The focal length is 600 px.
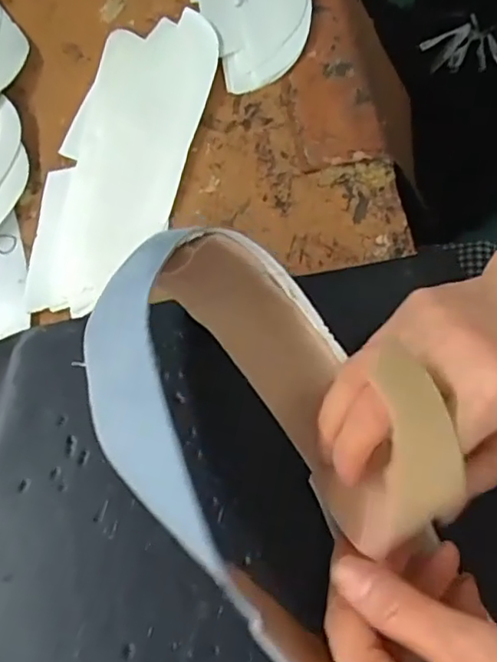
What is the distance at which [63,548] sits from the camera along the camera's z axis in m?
0.307

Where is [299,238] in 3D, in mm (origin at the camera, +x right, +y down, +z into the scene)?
(32, -59, 372)

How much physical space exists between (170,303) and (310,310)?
0.078 meters

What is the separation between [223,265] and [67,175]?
0.486 feet

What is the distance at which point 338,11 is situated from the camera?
1.363 feet

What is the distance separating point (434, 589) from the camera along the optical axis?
0.278m

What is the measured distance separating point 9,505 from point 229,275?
16.1 centimetres

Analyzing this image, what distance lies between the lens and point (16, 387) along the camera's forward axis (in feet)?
1.093

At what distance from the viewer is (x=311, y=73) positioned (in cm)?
40.2

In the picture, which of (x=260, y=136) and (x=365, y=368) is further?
(x=260, y=136)

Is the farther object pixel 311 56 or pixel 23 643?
pixel 311 56

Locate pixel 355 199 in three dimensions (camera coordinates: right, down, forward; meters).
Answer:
(0.068, -0.085, 0.376)

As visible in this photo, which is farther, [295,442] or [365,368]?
[295,442]

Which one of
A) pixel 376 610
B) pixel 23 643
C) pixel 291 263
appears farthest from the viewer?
pixel 291 263

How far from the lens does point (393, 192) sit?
1.230ft

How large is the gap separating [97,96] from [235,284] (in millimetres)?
190

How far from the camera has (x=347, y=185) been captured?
37.9 centimetres

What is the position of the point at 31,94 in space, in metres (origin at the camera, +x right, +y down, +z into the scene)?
(-0.152, -0.166, 0.409)

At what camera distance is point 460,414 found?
0.819 ft

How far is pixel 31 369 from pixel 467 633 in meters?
0.242

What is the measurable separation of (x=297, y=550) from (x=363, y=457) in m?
0.064

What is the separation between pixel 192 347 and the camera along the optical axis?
0.336 meters

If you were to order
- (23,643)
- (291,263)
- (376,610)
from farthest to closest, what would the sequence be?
(291,263) → (23,643) → (376,610)
